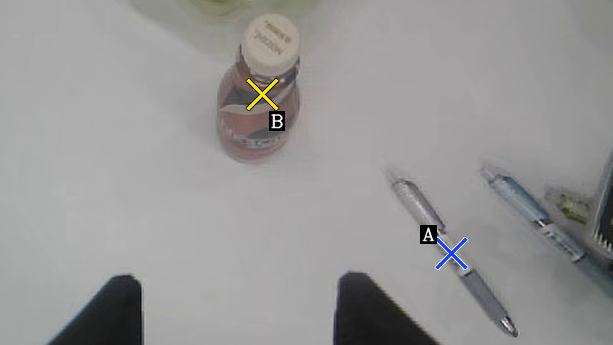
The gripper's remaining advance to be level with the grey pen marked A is 0.31 meters.
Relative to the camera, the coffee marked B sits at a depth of 0.37 meters.
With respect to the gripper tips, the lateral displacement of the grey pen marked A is 0.16 meters to the right.
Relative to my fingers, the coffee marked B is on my right.
